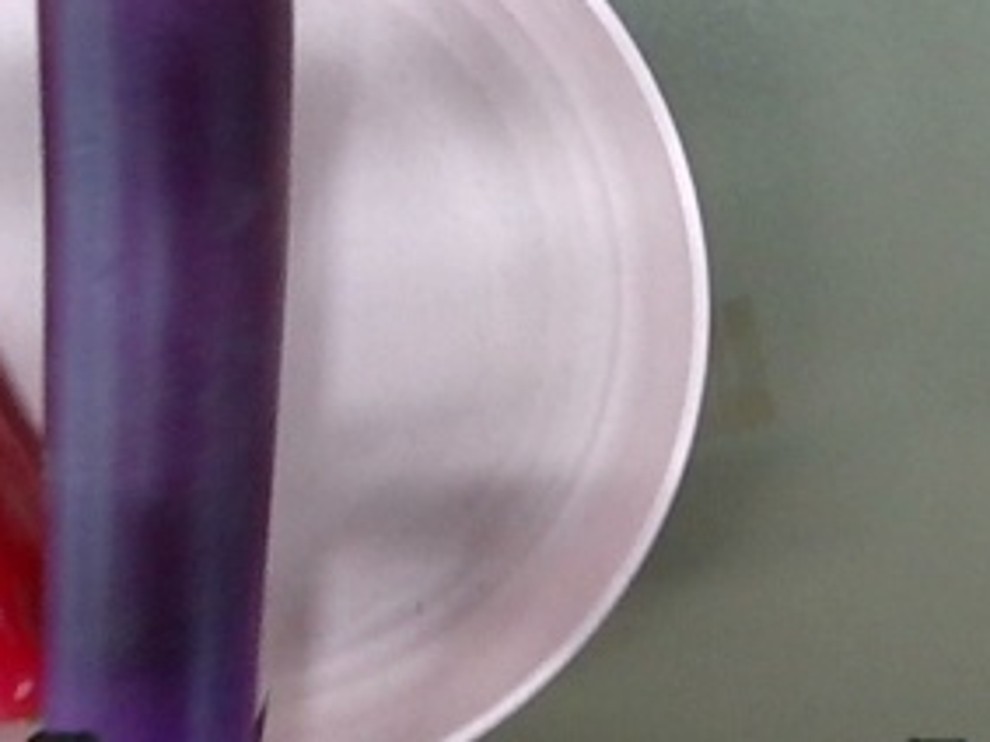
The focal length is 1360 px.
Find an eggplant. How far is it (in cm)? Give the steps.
Location: (169, 36)
Opposite edges: (48, 300), (282, 297)
Apparent size = √((282 − 48)² + (300 − 297)²) = 234 px
Actual size ≈ 3.5 cm
Depth = focal length × actual size / apparent size = 1360 × 3.5 / 234 = 20.3 cm
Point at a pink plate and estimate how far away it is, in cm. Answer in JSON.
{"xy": [495, 236], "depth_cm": 26.3}
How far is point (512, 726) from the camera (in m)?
0.291
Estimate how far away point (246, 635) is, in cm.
22.9
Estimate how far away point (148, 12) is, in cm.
19.2
